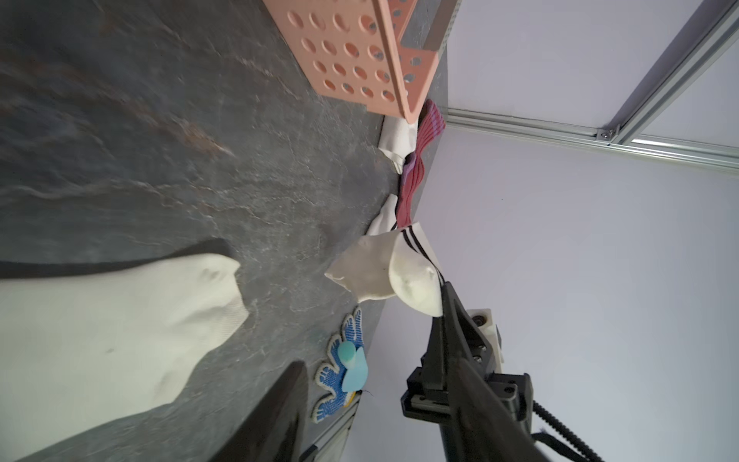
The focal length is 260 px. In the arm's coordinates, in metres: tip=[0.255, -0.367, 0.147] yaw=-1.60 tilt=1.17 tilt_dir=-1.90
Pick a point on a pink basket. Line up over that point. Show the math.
Pink basket: at (358, 66)
Where the gripper would land: (152, 262)
Gap right in the image ≈ 0.124 m
Gap up in the image ≈ 0.064 m
Image right, in the arm's axes = (cos(yaw), sin(yaw)) = (cos(-1.60), sin(-1.60)) = (-0.029, -1.000)
Image up, in the arm's axes = (-sin(yaw), cos(yaw)) = (1.000, -0.029)
Move = gap right × image right + gap up × image up = 0.124 × (-0.029, -1.000) + 0.064 × (1.000, -0.029) = (0.060, -0.126) m
New position = tip + move = (0.255, -0.367) + (0.060, -0.126) = (0.315, -0.493) m
Length of the move = √(0.060² + (-0.126)²) = 0.140 m
Lined up before moving (within 0.02 m)? 0.140 ≥ 0.02, so no
